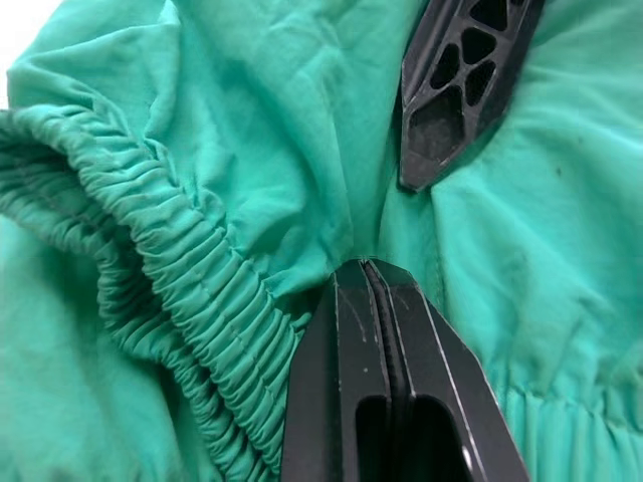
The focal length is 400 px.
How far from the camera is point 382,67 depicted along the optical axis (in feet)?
0.318

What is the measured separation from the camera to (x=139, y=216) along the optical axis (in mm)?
66

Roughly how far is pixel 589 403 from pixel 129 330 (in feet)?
0.290

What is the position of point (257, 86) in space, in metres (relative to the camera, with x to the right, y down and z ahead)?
(-0.015, -0.035, 0.091)

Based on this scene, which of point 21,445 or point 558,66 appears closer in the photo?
point 21,445

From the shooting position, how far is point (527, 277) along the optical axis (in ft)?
0.272

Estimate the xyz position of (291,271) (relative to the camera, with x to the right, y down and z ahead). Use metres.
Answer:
(-0.007, 0.007, 0.088)

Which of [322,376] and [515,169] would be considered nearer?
[322,376]

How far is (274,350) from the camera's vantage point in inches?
2.99

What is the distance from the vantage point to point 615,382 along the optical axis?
7.4 centimetres

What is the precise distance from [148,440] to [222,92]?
75 mm

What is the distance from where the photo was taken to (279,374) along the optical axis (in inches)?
2.92

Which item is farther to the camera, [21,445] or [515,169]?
[515,169]

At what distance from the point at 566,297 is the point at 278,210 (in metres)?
0.062

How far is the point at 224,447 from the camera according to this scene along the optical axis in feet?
0.236

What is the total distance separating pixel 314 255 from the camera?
91 mm

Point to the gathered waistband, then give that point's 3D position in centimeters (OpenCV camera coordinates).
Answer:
[171, 292], at (-2.6, 0.9, 6.9)

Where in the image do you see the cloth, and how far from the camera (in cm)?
(368,216), 9.9 cm
